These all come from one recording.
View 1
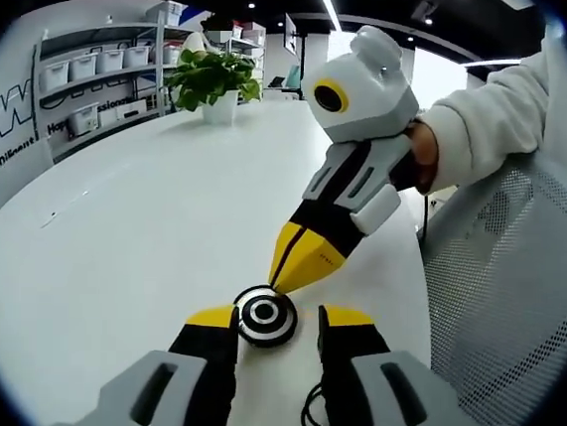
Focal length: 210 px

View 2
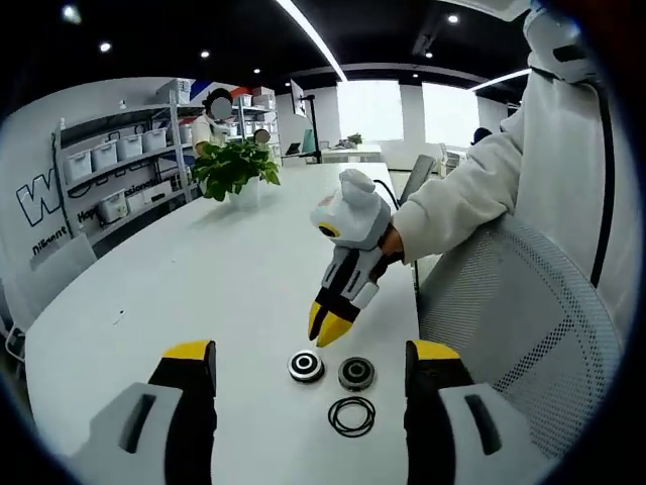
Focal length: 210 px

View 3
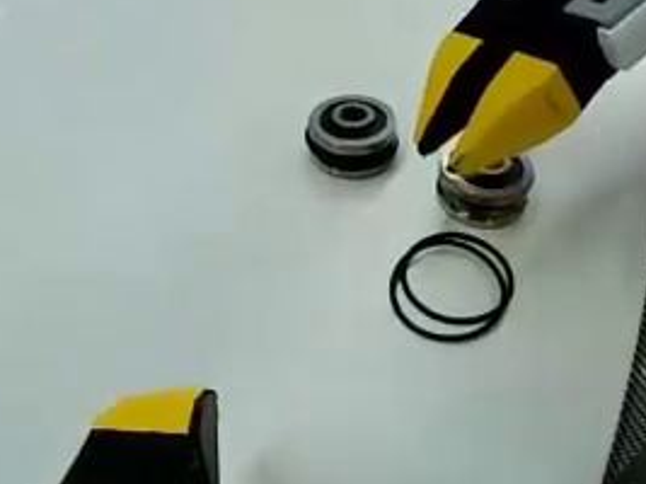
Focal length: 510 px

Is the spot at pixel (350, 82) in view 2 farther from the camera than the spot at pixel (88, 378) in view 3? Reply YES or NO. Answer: YES
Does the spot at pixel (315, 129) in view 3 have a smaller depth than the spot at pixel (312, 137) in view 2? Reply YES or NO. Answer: YES
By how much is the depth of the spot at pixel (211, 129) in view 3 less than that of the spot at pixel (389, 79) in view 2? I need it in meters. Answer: 3.916 m
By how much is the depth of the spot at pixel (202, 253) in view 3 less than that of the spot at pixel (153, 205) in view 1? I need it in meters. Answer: 0.056 m
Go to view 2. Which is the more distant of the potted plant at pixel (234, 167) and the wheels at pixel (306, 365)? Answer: the potted plant
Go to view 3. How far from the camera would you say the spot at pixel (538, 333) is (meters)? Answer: 0.173 m
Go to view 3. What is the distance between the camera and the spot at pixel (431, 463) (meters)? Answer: 0.148 m
